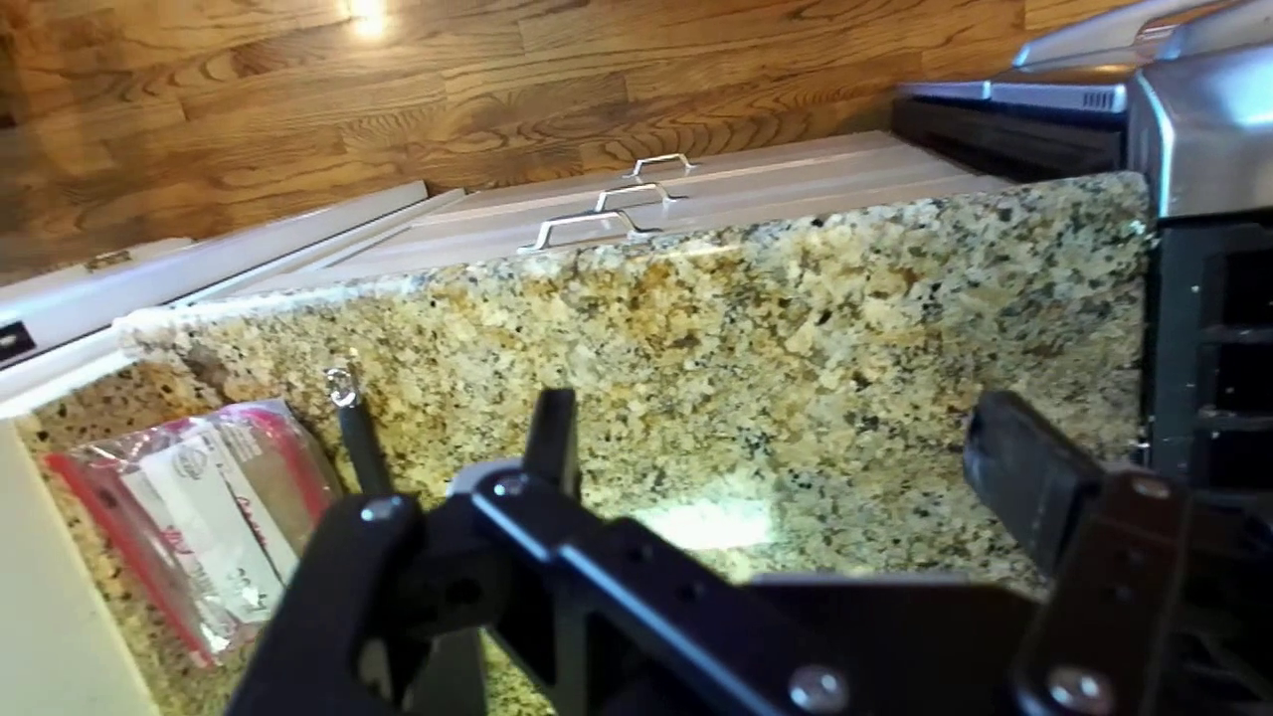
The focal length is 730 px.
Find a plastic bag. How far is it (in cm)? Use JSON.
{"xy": [204, 517], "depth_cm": 55.1}
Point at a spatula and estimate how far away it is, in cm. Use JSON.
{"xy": [363, 447], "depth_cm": 58.6}
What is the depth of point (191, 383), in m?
0.60
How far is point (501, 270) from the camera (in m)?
0.54
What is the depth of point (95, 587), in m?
0.56
